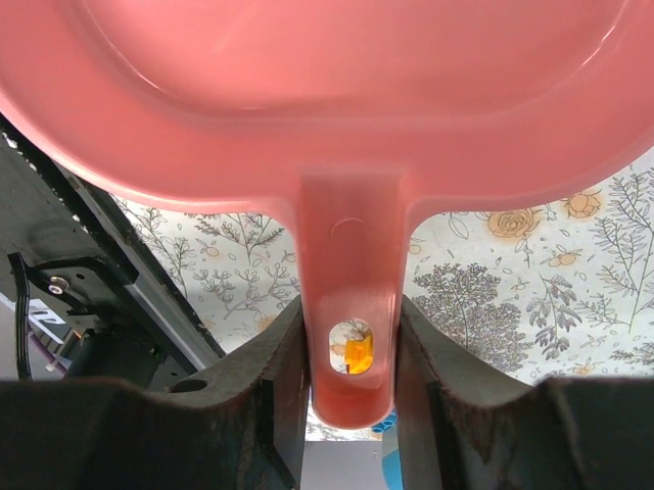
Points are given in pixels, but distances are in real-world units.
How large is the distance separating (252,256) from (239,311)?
69 millimetres

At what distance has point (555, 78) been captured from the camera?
0.097 m

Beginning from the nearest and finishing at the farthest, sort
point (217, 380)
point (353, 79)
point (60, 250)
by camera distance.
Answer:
point (217, 380) < point (353, 79) < point (60, 250)

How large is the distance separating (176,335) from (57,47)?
33.4cm

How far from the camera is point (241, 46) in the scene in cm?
10.3

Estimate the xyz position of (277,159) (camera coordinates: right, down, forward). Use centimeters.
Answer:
(-1.1, -2.0, 10.3)

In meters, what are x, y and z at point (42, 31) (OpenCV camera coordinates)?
(-0.056, -0.042, 0.091)

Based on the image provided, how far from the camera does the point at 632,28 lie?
88 mm

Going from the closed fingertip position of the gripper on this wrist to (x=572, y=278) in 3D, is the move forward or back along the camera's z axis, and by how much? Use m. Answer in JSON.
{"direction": "forward", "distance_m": 0.135}

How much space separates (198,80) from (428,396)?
8.8 centimetres

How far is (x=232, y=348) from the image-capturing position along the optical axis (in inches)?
15.73

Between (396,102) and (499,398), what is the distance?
0.071m

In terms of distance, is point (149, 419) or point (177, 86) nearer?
point (149, 419)

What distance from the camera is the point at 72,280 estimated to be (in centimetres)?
33.9

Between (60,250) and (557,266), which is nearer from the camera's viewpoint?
(557,266)

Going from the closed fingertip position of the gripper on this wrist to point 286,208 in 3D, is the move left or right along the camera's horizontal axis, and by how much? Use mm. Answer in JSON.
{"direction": "left", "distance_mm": 17}

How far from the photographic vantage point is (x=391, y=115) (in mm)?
107

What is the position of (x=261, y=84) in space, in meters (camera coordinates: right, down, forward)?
(-0.016, -0.038, 0.107)

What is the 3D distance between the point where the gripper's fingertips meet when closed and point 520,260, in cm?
17.6

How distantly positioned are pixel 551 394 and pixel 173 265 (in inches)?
12.59

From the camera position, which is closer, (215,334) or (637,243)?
(637,243)

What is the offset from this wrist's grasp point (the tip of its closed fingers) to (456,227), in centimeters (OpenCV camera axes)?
(7.1, -3.1, 11.8)

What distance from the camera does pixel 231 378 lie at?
0.079 metres

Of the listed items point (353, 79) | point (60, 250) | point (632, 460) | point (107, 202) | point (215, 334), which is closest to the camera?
point (632, 460)

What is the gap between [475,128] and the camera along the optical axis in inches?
4.05

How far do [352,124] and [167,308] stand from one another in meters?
0.311

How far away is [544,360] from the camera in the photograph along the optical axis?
356 millimetres
